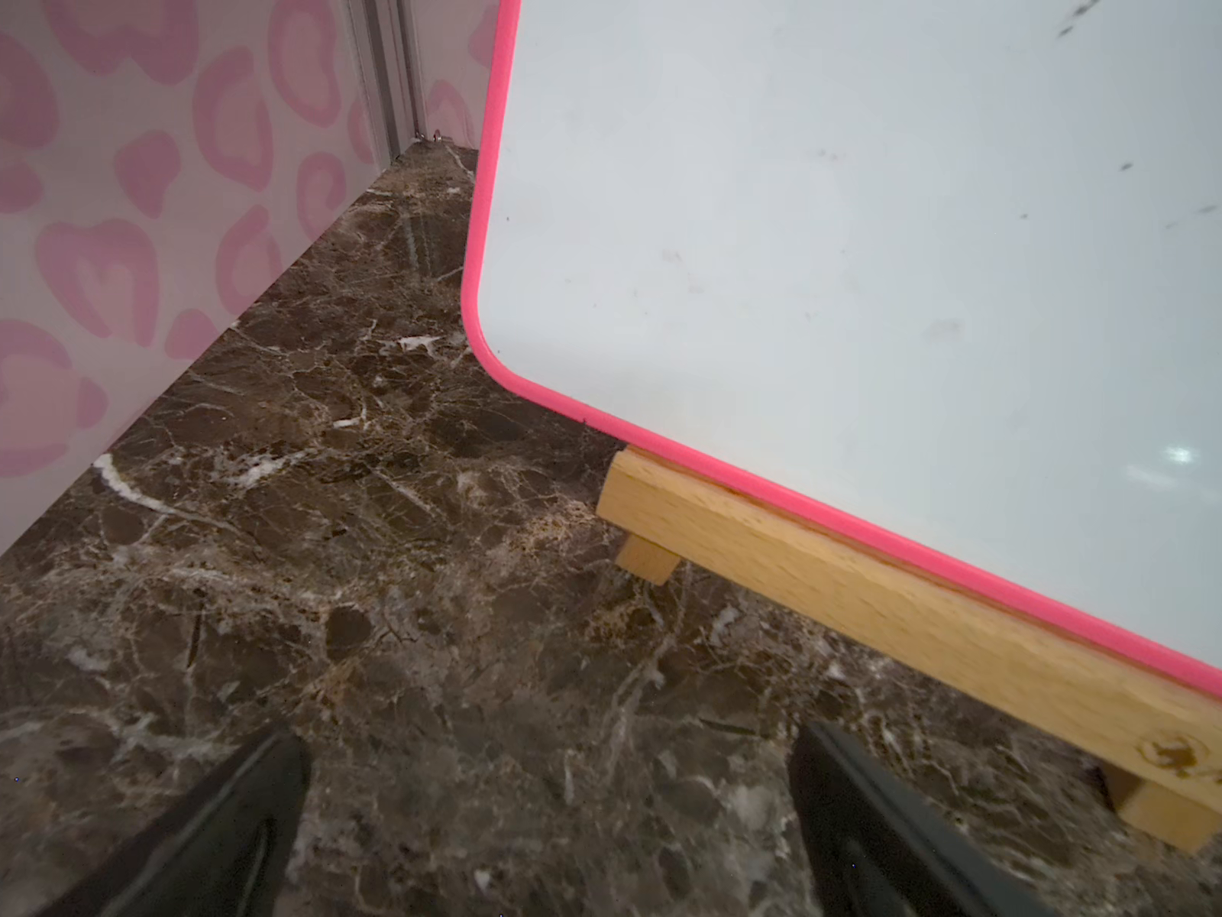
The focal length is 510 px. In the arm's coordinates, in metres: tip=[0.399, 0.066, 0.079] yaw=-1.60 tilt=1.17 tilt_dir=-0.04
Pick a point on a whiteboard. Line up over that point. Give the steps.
Whiteboard: pixel (888, 253)
Going straight down, the gripper lands at: (542, 808)
Gap right in the picture: about 0.077 m
Gap up in the picture: about 0.084 m
Picture right, in the arm's axes = (cos(yaw), sin(yaw)) = (cos(-1.60), sin(-1.60)) = (-0.029, -1.000)
Picture up, in the arm's axes = (-sin(yaw), cos(yaw)) = (1.000, -0.029)
Move = gap right * picture right + gap up * picture up = 0.077 * (-0.029, -1.000) + 0.084 * (1.000, -0.029) = (0.082, -0.079) m
New position = tip + move = (0.399, 0.066) + (0.082, -0.079) = (0.481, -0.013) m
Length of the move = sqrt(0.082^2 + (-0.079)^2) = 0.114 m
Lined up before the move (within 0.02 m)? 0.114 >= 0.02, so no
